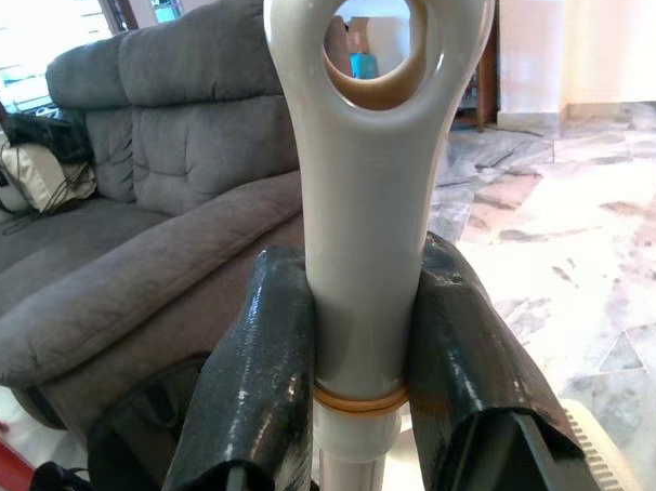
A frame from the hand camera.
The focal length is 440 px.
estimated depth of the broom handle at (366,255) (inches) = 2.7
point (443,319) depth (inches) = 2.8
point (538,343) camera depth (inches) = 44.4
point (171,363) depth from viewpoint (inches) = 32.3
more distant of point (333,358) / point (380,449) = point (380,449)
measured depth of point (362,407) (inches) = 3.5
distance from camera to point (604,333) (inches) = 43.7
